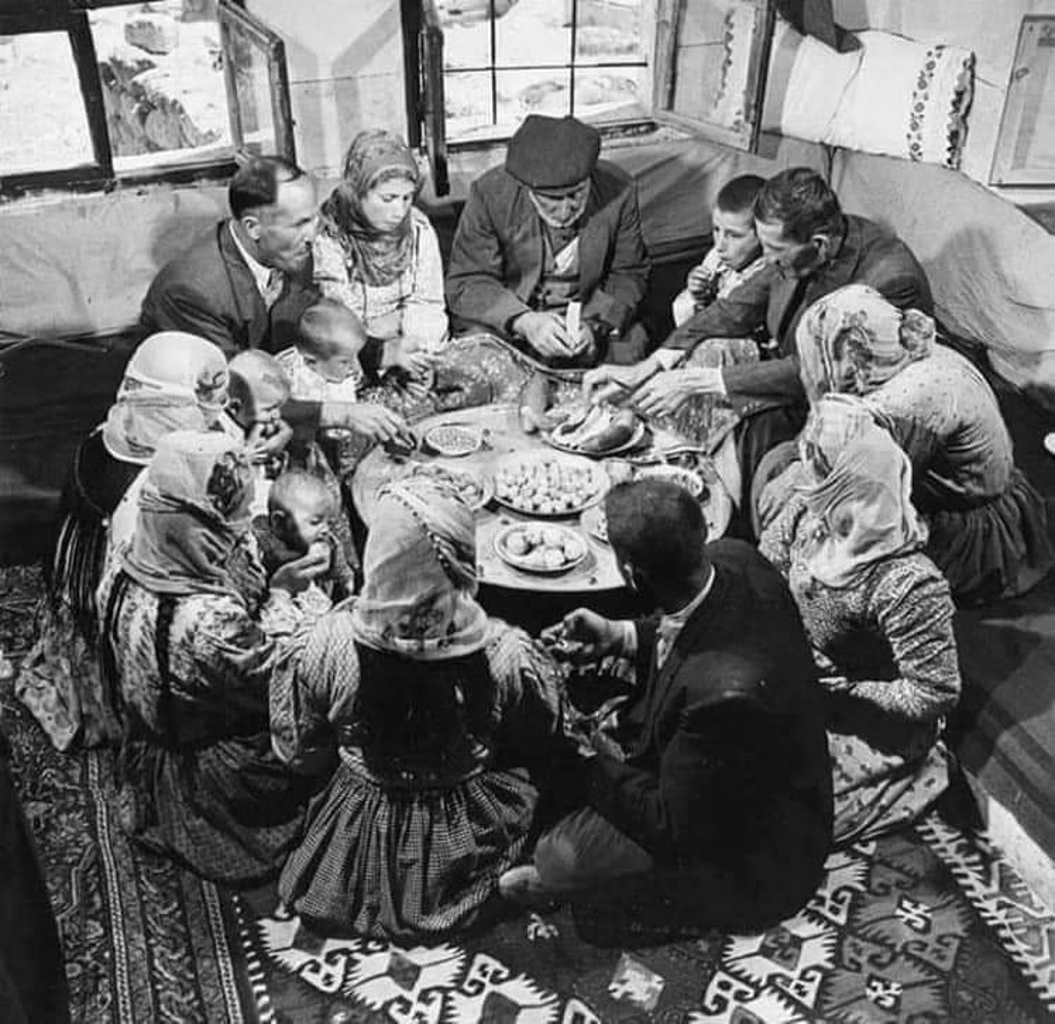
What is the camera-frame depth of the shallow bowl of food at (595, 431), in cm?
445.3
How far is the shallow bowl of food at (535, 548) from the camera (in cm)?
390.6
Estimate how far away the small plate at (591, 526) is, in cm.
406.6
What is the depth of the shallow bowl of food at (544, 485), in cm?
419.9
